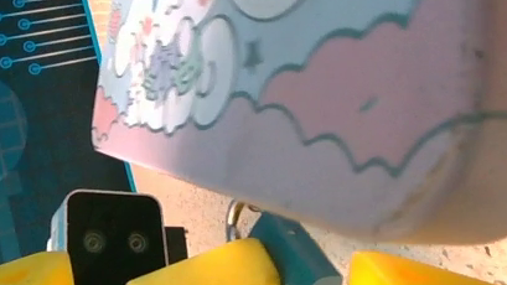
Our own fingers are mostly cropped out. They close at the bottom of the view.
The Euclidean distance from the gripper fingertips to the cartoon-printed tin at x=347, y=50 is 0.056 m.
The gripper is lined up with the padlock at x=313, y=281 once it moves 0.022 m right and 0.009 m down.
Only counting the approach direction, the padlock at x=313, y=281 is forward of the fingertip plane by 0.007 m.
